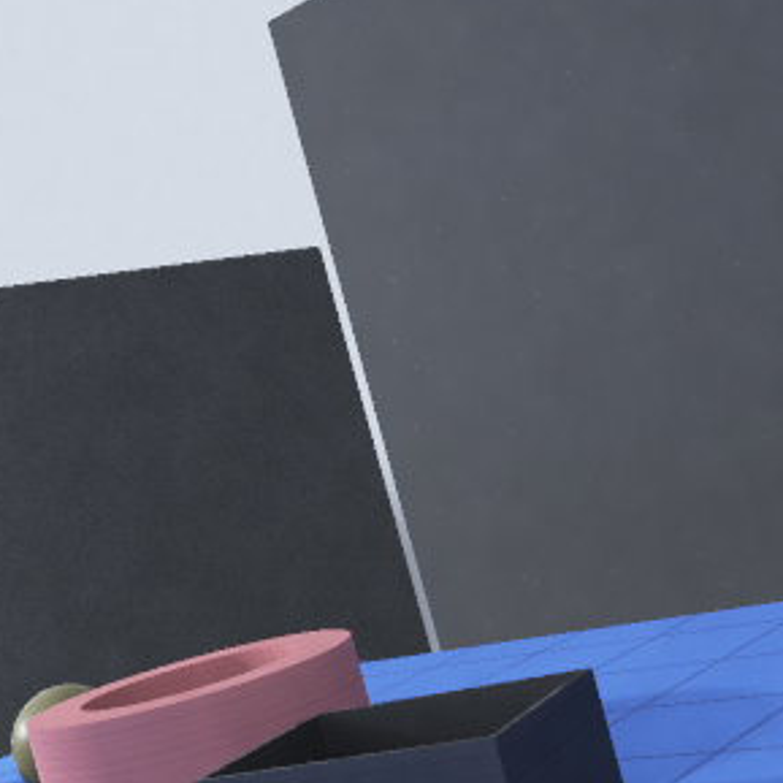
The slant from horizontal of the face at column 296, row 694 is 90 deg.
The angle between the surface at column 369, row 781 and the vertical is 0 deg.
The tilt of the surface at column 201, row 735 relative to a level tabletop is 90 deg.
